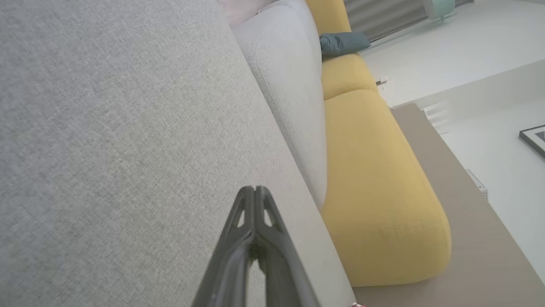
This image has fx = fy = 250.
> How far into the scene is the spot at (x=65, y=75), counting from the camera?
Approx. 12.9 centimetres.
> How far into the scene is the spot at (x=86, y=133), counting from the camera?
Approx. 13.0 centimetres.
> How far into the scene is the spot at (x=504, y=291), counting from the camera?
Approx. 74.5 centimetres.
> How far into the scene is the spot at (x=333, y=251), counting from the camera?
Approx. 54.0 centimetres.
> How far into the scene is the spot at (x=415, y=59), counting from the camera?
Approx. 246.1 centimetres.
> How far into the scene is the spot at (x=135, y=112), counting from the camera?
Approx. 16.3 centimetres.
